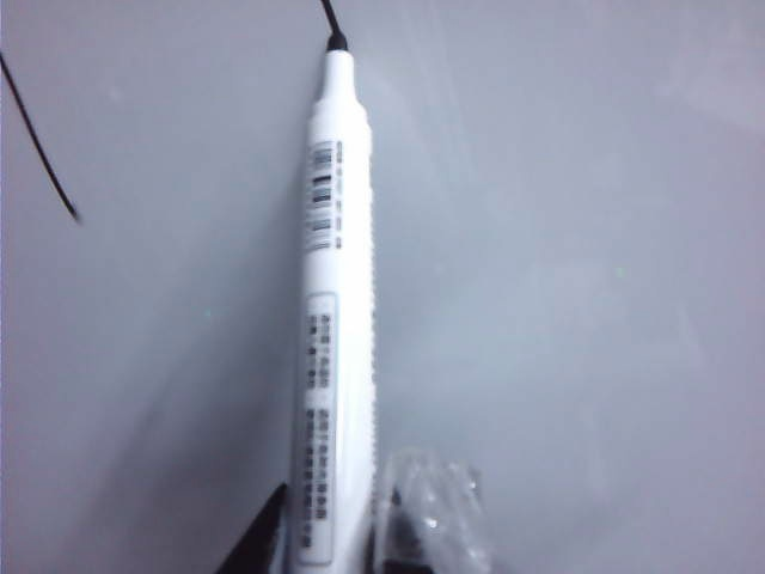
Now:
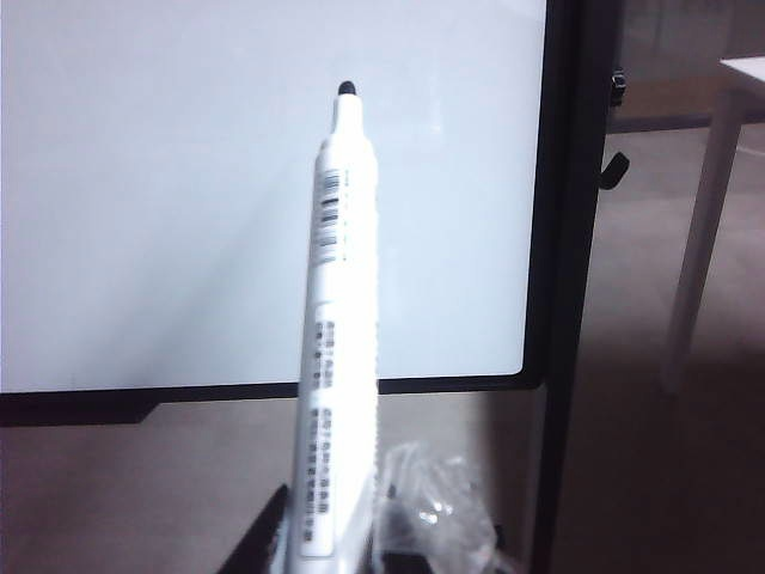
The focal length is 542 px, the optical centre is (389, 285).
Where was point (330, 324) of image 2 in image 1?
moved
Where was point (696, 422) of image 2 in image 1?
out of view
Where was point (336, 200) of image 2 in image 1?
moved
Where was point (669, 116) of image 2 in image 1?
out of view
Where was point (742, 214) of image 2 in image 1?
out of view
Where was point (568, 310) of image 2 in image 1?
out of view
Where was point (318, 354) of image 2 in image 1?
moved
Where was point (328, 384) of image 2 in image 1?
moved
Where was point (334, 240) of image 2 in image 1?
moved
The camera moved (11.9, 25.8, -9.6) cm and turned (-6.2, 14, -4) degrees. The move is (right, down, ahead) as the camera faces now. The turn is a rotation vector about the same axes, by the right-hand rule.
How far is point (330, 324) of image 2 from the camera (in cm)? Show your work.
Same point in image 1: it moved, so can't triangulate
Depth: about 10.0 cm
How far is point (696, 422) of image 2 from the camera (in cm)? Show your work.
Same point in image 1: out of view, so can't triangulate
Depth: about 134.1 cm
